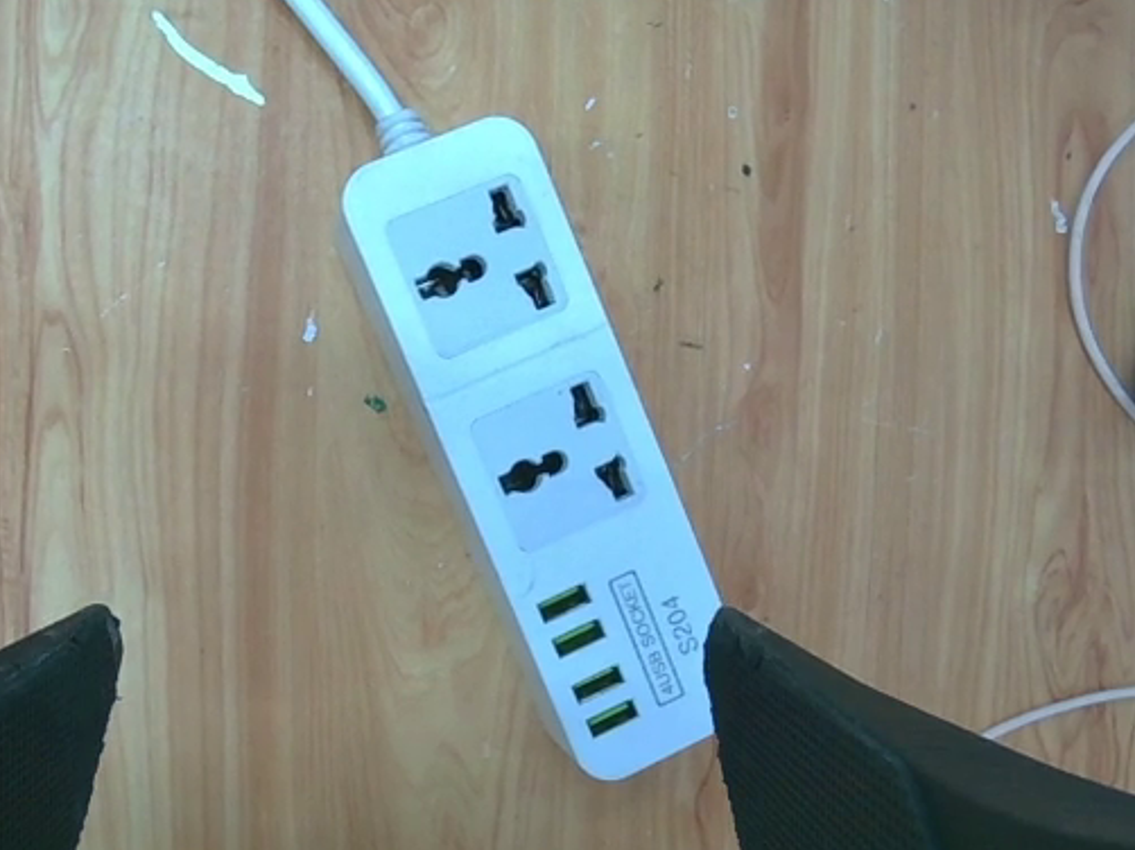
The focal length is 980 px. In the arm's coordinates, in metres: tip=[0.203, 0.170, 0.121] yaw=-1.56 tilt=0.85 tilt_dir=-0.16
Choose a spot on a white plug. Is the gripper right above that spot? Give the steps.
White plug: at (460, 243)
Where the gripper would land: (347, 564)
Error right in the picture ≈ 0.023 m
Error up in the picture ≈ 0.077 m
Picture right, in the arm's axes = (cos(yaw), sin(yaw)) = (cos(-1.56), sin(-1.56)) = (0.011, -1.000)
Picture up, in the arm's axes = (-sin(yaw), cos(yaw)) = (1.000, 0.011)
Move = error right × picture right + error up × picture up = 0.023 × (0.011, -1.000) + 0.077 × (1.000, 0.011) = (0.077, -0.022) m
Target = tip + move = (0.203, 0.170) + (0.077, -0.022) = (0.280, 0.148) m
Length of the move = √(0.077² + (-0.022)²) = 0.080 m
Lined up (within 0.02 m)? 0.080 ≥ 0.02, so no
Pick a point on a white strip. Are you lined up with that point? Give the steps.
White strip: at (200, 62)
Where the gripper would land: (347, 564)
Error right in the picture ≈ -0.038 m
Error up in the picture ≈ 0.126 m
Picture right, in the arm's axes = (cos(yaw), sin(yaw)) = (cos(-1.56), sin(-1.56)) = (0.011, -1.000)
Picture up, in the arm's axes = (-sin(yaw), cos(yaw)) = (1.000, 0.011)
Move = error right × picture right + error up × picture up = -0.038 × (0.011, -1.000) + 0.126 × (1.000, 0.011) = (0.126, 0.039) m
Target = tip + move = (0.203, 0.170) + (0.126, 0.039) = (0.329, 0.209) m
Length of the move = √(0.126² + 0.039²) = 0.132 m
Lined up (within 0.02 m)? 0.132 ≥ 0.02, so no
